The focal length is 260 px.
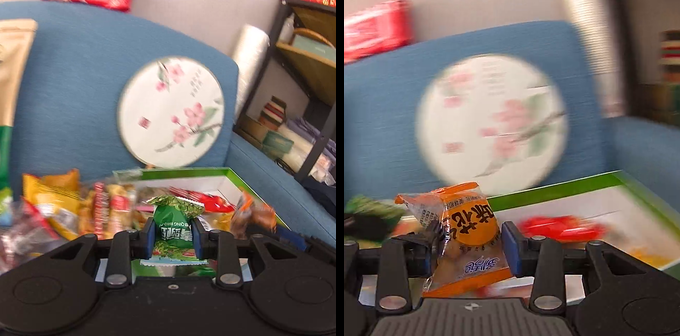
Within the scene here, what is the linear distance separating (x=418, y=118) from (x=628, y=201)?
1.039 ft

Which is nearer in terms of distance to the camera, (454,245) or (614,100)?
(454,245)

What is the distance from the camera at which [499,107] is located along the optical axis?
0.33 meters

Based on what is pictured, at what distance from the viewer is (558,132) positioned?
333 millimetres

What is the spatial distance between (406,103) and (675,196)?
14.78 inches

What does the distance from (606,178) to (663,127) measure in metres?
0.11

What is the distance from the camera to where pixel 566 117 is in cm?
36.6

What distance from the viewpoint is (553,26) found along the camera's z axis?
37.2 cm

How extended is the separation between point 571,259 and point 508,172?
0.860 feet

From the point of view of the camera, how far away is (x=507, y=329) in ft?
0.16

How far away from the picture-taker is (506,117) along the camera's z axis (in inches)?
13.09

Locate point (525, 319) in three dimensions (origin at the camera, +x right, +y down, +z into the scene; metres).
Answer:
(0.004, 0.035, 0.054)

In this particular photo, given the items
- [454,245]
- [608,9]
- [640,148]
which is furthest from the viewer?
[608,9]

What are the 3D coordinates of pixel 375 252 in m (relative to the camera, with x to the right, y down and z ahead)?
(-0.045, 0.029, 0.077)

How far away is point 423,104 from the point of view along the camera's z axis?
1.114 ft

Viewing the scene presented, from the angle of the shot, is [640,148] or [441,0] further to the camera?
[441,0]

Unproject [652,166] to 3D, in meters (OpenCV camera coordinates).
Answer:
(0.167, -0.002, 0.280)

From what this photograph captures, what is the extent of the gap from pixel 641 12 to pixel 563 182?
36.4 centimetres

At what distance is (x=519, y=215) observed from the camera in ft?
1.15

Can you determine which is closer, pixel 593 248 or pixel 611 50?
pixel 593 248

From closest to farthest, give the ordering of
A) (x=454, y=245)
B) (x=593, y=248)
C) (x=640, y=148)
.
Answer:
(x=593, y=248) → (x=454, y=245) → (x=640, y=148)

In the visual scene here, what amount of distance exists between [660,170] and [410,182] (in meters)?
0.33

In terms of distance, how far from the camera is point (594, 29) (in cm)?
39.0
